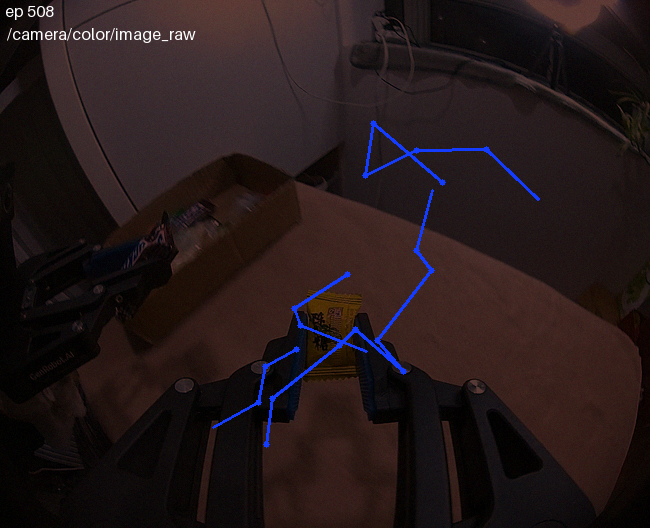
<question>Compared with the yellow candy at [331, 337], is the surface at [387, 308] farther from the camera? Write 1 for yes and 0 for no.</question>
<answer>1</answer>
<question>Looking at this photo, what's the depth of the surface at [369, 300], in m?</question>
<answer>0.244 metres</answer>
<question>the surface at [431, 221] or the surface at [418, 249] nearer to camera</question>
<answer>the surface at [418, 249]</answer>
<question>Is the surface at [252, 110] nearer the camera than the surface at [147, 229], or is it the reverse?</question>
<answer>the surface at [147, 229]</answer>
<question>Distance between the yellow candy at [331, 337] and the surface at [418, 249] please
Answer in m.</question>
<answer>0.200 metres</answer>
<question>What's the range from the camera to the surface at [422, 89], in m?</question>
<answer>0.492 metres</answer>
